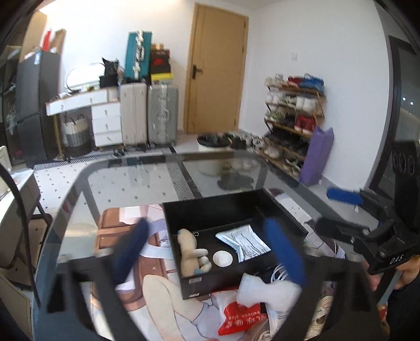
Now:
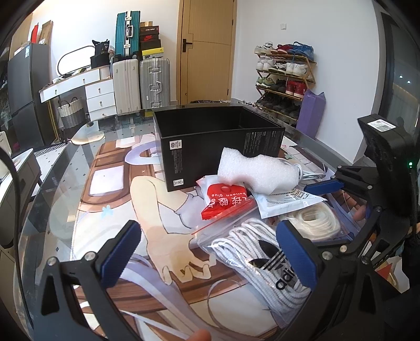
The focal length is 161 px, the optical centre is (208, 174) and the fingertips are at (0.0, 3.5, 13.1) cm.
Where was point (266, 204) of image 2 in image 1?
[277, 323]
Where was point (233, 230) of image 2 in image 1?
out of view
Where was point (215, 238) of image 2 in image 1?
out of view
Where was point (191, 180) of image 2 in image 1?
[207, 291]
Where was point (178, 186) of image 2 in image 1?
[193, 296]
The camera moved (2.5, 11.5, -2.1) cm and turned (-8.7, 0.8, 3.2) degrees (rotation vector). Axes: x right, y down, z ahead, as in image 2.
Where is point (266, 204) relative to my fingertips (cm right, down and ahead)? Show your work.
Same point in image 1: (277, 323)
Lens distortion: too large to triangulate
Depth ≈ 16.1 cm
Right of the camera ≈ 6.1 cm
Down from the camera ≈ 3.2 cm
Offset = (right, down, depth) - fingertips = (6.1, 3.2, 16.1) - (0.0, 3.5, 13.1) = (6.1, -0.3, 3.0) cm
Would the fingertips close on that exact spot? no
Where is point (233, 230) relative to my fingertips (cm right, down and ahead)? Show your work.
Same point in image 1: out of view, so can't triangulate
Depth ≈ 13.8 cm
Right of the camera ≈ 2.2 cm
Down from the camera ≈ 5.1 cm
Offset = (right, down, depth) - fingertips = (2.2, 5.1, 13.8) - (0.0, 3.5, 13.1) = (2.2, 1.6, 0.7) cm
Would the fingertips close on that exact spot? maybe
